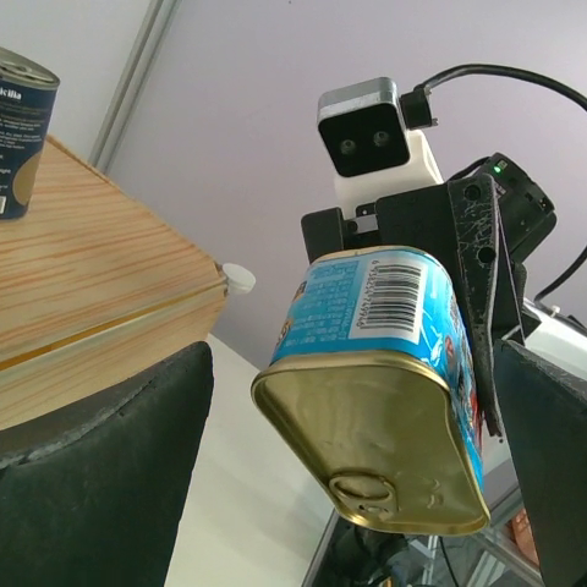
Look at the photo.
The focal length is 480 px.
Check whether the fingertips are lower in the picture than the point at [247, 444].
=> No.
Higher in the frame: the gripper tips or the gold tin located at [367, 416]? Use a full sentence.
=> The gripper tips are higher in the frame.
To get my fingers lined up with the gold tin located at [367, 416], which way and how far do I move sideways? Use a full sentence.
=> The side-to-side move that centers the gripper on the gold tin located at [367, 416] is 0.2in right.
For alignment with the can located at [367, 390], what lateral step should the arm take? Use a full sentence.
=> Relative to the jaws, the side-to-side position of the can located at [367, 390] is 0.2in right.
